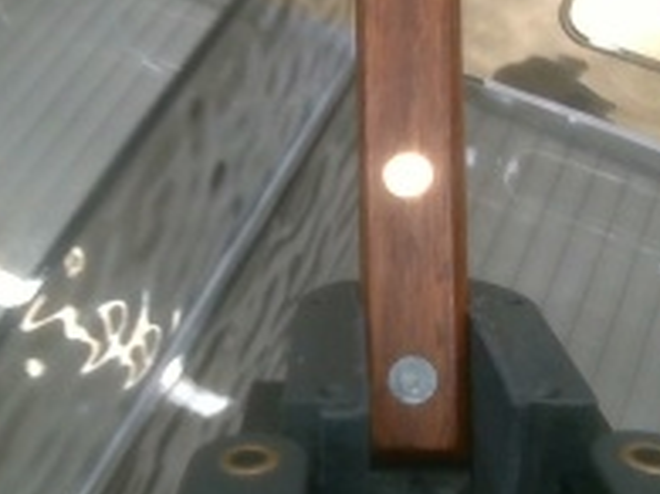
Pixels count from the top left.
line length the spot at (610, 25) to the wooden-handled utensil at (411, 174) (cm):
16
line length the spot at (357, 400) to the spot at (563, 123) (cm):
20
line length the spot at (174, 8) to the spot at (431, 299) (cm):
22
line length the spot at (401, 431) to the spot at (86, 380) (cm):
10
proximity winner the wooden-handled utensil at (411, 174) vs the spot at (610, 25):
wooden-handled utensil at (411, 174)
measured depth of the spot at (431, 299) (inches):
4
